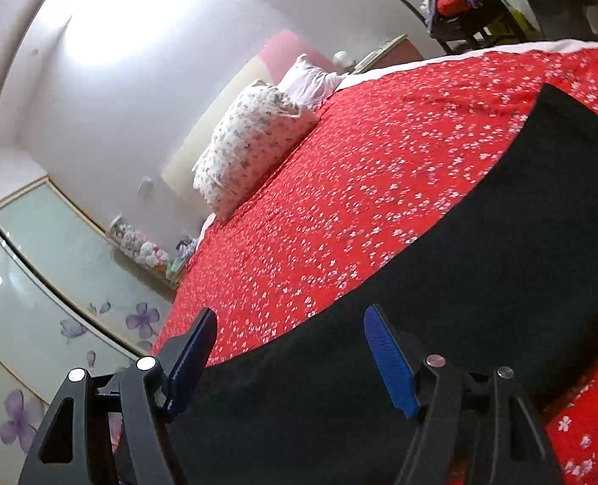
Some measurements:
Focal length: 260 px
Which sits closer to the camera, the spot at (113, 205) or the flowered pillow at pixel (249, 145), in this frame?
the flowered pillow at pixel (249, 145)

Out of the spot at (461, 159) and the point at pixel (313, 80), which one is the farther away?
That's the point at pixel (313, 80).

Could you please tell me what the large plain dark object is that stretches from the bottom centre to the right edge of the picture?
It is a piece of black cloth lying on the bed.

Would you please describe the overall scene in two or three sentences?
This is a tilted view of a bedroom, with a large bed covered in a red sheet with a small white floral pattern and a plain black cloth lying across the near part. Patterned pillows rest at the far end by the headboard, and pale wardrobe-like panels with purple flowers stand on the left. Two dark gripper fingers, one showing a blue pad, reach in from the bottom of the picture.

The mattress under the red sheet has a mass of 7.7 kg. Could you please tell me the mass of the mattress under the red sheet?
7.7 kg

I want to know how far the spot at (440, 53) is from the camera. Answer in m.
The spot at (440, 53) sits about 1.256 metres away.

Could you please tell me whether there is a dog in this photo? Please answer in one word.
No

